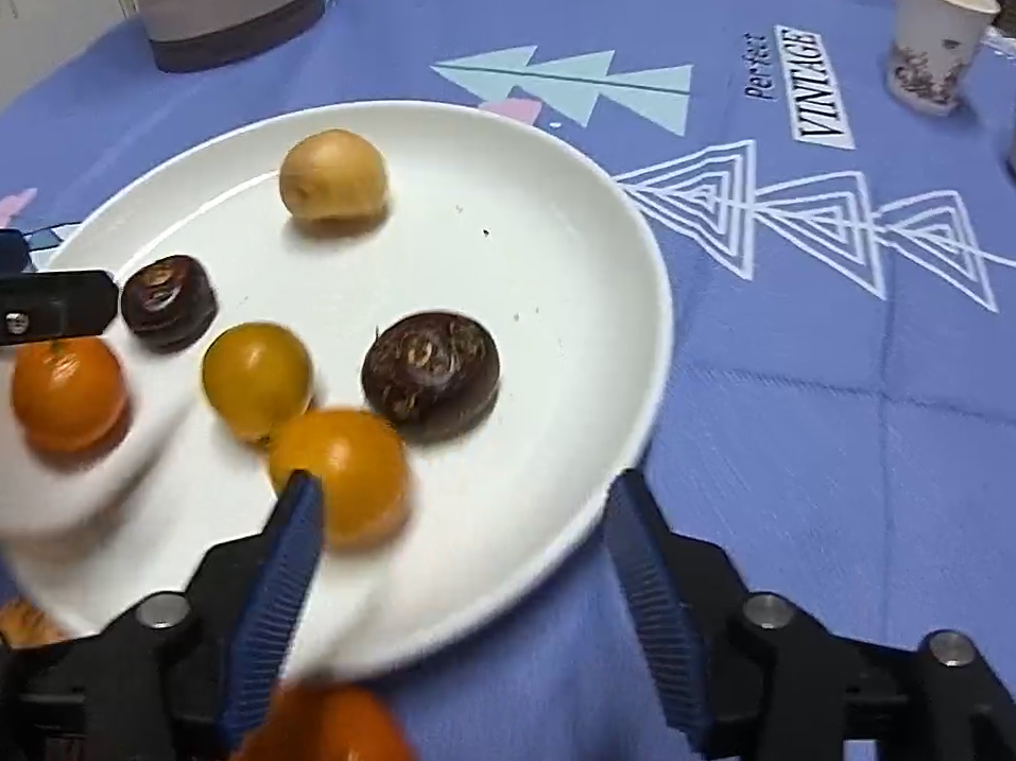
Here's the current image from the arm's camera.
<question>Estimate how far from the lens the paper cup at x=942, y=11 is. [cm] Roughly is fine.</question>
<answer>about 27 cm</answer>
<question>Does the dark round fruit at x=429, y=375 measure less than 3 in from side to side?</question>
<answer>yes</answer>
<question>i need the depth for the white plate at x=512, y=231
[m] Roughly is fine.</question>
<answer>about 0.26 m</answer>
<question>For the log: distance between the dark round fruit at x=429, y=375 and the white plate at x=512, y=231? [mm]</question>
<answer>about 92 mm</answer>
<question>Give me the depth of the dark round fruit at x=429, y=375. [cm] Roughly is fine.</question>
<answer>about 19 cm</answer>
